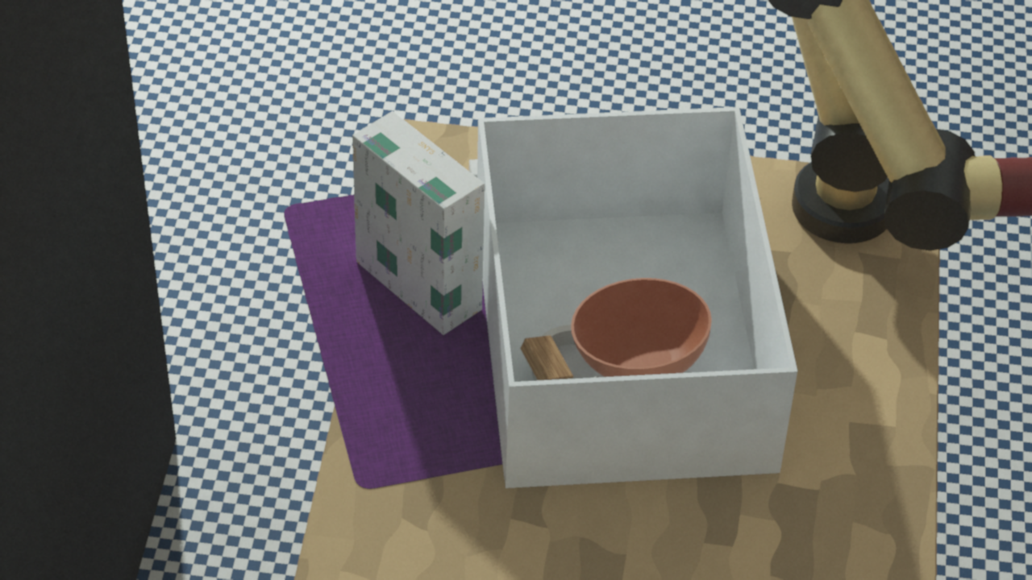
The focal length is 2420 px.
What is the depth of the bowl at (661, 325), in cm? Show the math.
True size ≈ 15.3 cm
Edge pixels: (572, 330), (710, 323)
Size in the image = √((710 - 572)² + (330 - 323)²) = 138 px
Distance = focal length × true size / size in the image = 2420 × 15.3 / 138 = 268.3 cm
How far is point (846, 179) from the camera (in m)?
2.80
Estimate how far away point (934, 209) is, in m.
2.66
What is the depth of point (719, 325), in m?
2.77
